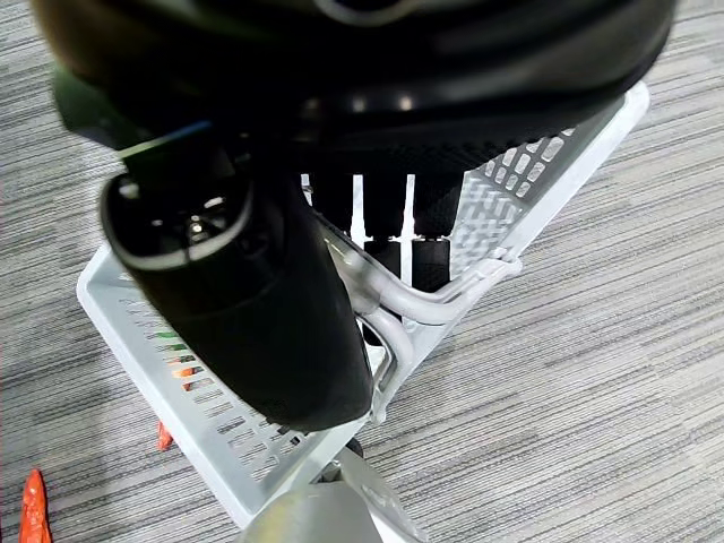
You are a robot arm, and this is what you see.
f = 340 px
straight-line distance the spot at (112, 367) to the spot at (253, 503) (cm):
54.1
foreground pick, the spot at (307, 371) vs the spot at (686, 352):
spot at (307, 371)
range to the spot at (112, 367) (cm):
60.6
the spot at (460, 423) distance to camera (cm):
57.1
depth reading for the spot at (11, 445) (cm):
56.5
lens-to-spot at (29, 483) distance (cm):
53.6
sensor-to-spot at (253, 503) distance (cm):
21.5
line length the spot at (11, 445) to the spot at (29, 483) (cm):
8.1
